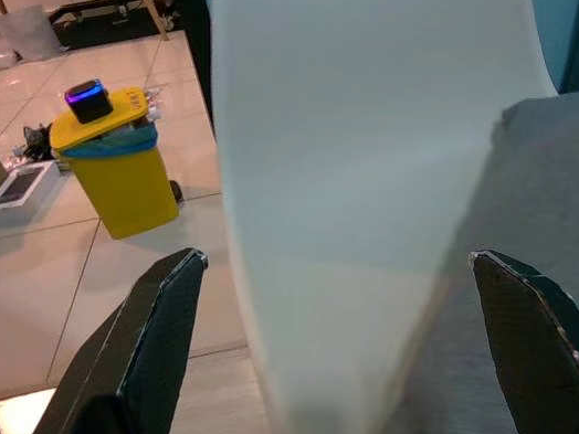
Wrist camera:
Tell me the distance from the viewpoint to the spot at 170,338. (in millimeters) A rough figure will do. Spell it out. Eighty-seven millimetres
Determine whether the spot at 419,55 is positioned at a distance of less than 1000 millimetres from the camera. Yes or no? Yes
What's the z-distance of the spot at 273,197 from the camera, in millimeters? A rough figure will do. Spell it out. Four hundred thirteen millimetres
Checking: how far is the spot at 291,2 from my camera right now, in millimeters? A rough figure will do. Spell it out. Three hundred seventy-three millimetres
